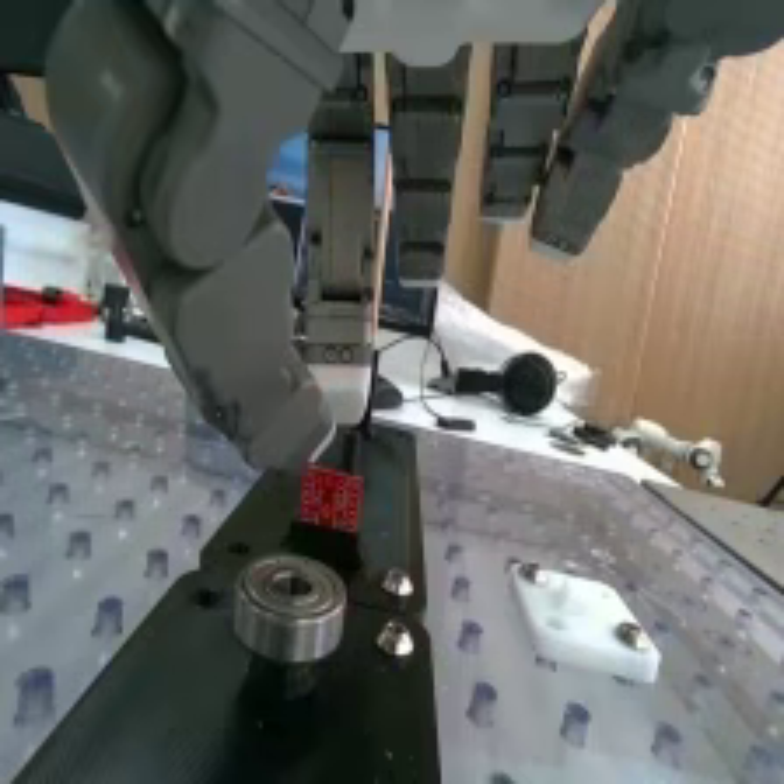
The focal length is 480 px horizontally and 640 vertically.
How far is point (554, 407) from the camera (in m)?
1.128
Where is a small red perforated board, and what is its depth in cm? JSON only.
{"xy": [330, 498], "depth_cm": 15.6}
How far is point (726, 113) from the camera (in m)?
2.623
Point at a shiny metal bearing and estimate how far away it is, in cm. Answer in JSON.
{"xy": [288, 607], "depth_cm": 9.6}
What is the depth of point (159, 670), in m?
0.099
